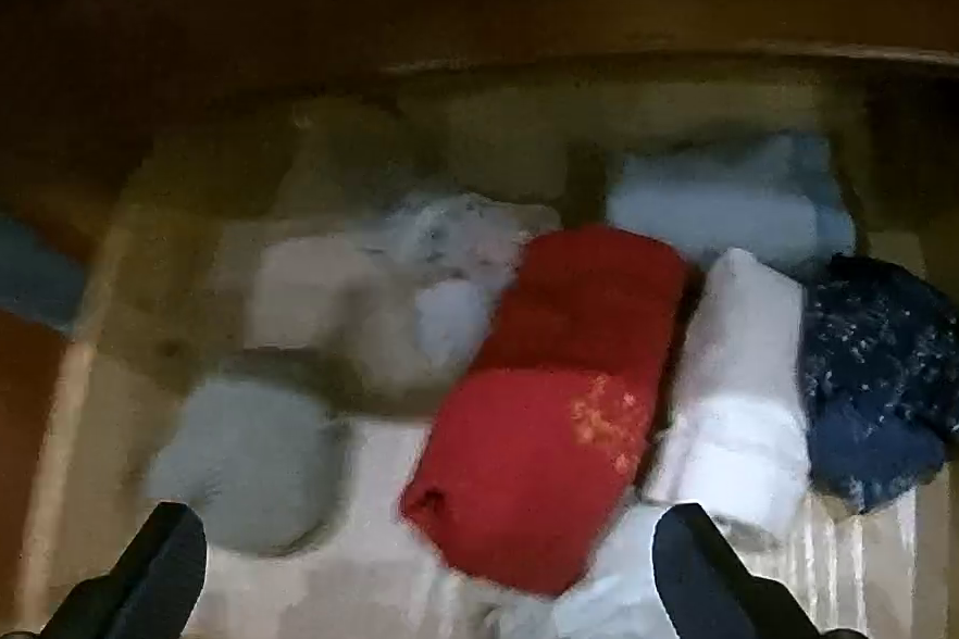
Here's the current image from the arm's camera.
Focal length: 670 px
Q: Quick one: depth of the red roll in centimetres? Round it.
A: 19 cm
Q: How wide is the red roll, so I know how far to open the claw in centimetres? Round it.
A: 6 cm
